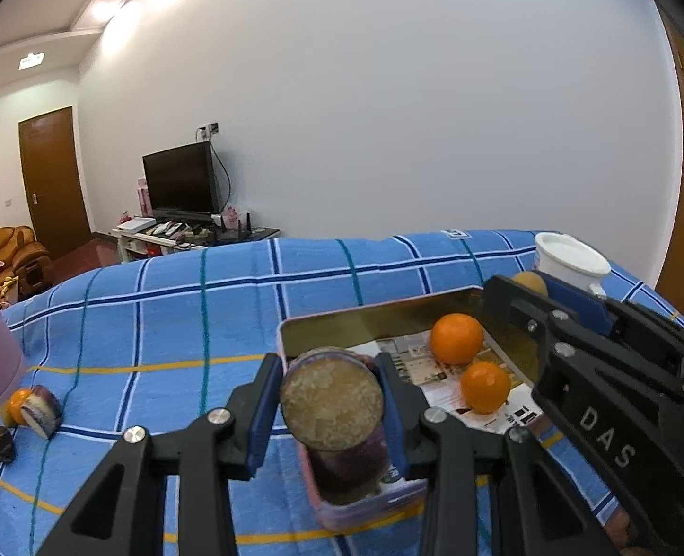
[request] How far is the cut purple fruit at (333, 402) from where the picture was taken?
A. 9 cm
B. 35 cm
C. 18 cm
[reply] A.
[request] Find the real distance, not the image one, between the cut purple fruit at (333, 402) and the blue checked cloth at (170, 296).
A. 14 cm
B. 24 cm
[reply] B.
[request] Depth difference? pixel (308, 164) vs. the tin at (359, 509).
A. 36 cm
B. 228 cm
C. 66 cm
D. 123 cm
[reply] D.
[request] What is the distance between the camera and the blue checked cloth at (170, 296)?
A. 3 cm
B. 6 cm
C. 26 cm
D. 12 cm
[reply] C.
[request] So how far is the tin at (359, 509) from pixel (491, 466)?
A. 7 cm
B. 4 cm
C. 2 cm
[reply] A.
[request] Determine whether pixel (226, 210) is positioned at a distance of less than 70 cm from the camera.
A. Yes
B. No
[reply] B.
